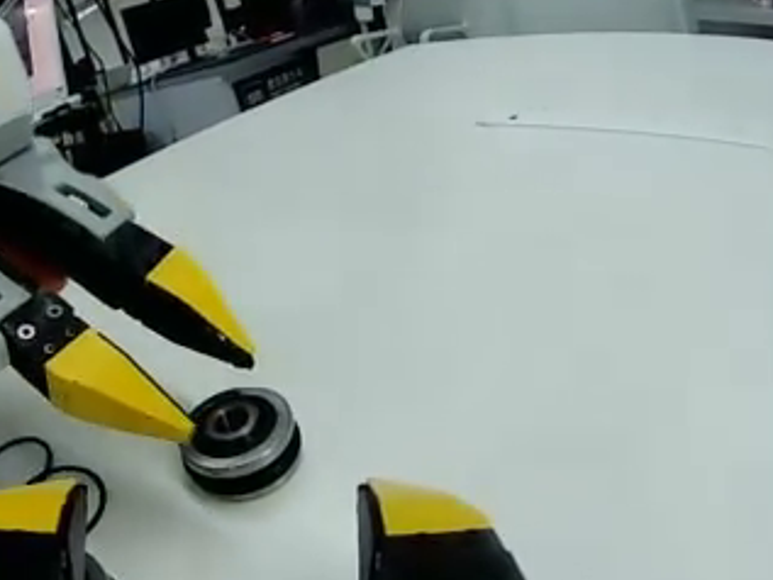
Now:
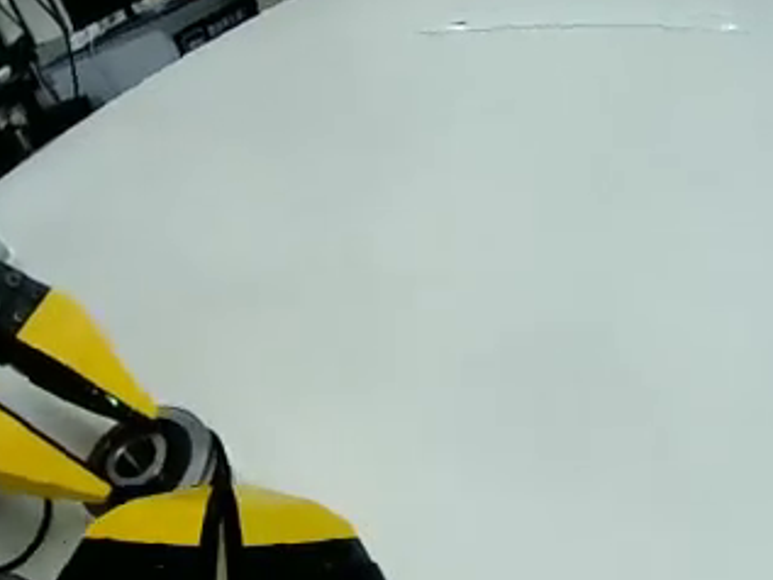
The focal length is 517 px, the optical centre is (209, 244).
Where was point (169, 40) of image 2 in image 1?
[229, 87]
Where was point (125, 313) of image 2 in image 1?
hidden
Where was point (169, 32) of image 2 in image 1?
[229, 80]
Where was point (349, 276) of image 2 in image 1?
[402, 331]
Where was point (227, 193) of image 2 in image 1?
[293, 247]
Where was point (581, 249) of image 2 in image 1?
[600, 327]
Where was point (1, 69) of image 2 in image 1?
[73, 95]
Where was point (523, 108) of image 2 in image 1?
[565, 200]
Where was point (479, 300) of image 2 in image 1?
[510, 362]
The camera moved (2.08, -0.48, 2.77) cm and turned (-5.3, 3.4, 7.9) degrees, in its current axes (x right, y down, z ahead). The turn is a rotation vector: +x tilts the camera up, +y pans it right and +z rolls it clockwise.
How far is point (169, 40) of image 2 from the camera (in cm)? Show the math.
Same point in image 1: (229, 87)
Lens distortion: too large to triangulate
Depth ≈ 205.7 cm
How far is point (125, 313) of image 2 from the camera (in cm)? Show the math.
Same point in image 1: hidden, so can't triangulate
Depth ≈ 23.5 cm
